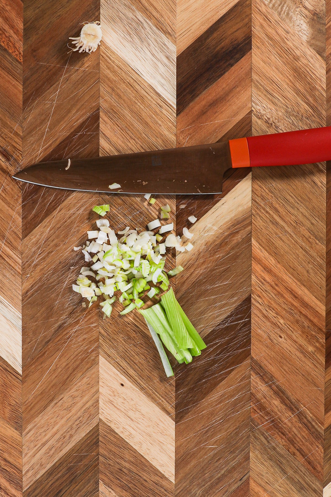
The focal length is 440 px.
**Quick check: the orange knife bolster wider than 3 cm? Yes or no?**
No.

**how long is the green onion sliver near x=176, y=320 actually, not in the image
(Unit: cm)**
5.4 cm.

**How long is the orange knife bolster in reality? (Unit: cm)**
2.7 cm.

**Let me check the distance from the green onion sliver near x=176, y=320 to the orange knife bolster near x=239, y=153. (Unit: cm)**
16.2 cm.

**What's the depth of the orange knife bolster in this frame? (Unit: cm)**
39.8 cm.

